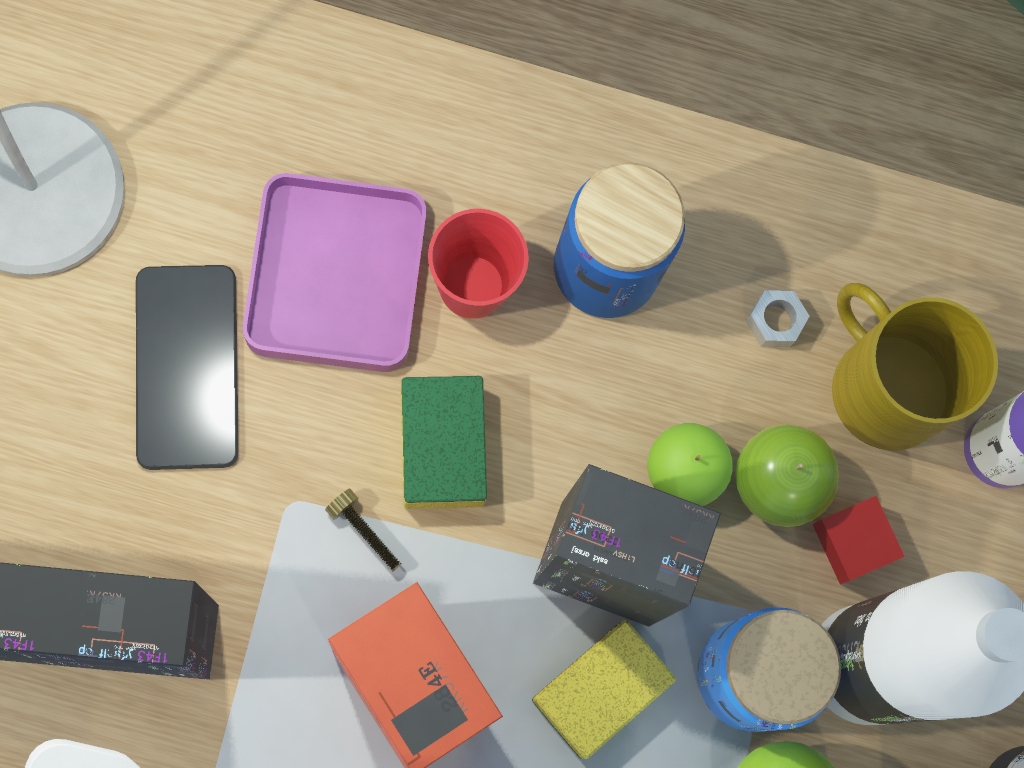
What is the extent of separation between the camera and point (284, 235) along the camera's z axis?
1.377 meters

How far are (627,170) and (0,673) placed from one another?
0.564 m

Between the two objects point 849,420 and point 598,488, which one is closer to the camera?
point 598,488

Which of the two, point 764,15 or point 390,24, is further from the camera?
point 764,15

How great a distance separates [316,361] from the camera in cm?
135.5

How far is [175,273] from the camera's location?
4.462ft

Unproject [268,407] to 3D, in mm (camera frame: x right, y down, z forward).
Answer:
(-179, 17, 1353)

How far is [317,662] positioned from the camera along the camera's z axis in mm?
1318

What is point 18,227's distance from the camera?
1.349 m

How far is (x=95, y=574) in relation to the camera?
3.748 feet

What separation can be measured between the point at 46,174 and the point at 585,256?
410mm

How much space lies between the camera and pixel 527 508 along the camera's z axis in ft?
4.435

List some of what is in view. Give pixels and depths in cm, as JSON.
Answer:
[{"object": "jar", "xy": [769, 670], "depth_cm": 122.5}, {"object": "phone", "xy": [186, 367], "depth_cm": 134.7}]

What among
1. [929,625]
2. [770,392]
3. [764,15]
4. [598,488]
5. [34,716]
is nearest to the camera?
[929,625]

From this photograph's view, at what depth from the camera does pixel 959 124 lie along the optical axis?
233.9 cm

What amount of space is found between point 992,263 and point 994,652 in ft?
1.506

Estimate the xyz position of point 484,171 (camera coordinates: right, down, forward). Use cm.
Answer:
(-2.1, -16.2, 140.2)

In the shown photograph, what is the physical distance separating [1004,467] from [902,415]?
0.344 ft
